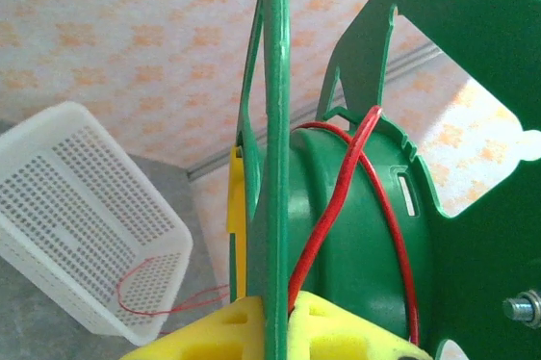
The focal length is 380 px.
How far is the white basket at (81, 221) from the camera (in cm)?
61.4
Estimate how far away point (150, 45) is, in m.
0.586
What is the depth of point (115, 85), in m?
0.644
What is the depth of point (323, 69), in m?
0.826
